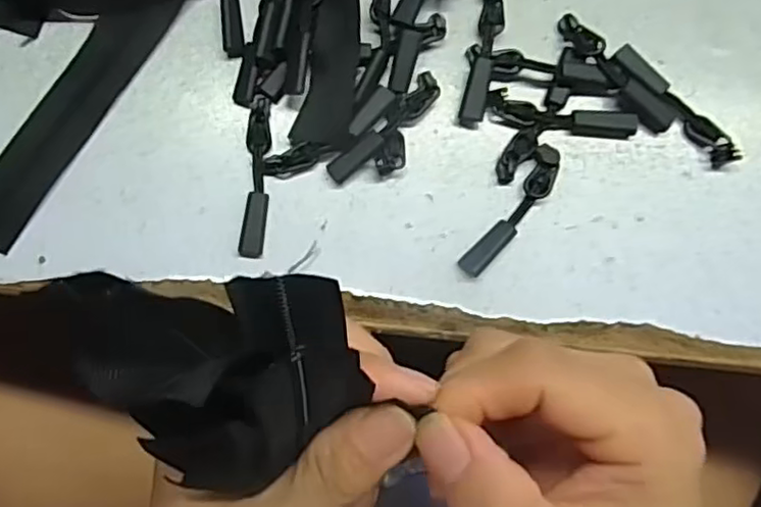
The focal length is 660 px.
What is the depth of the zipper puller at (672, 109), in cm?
25.0
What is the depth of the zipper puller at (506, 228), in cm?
24.7
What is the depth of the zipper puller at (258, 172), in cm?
25.4
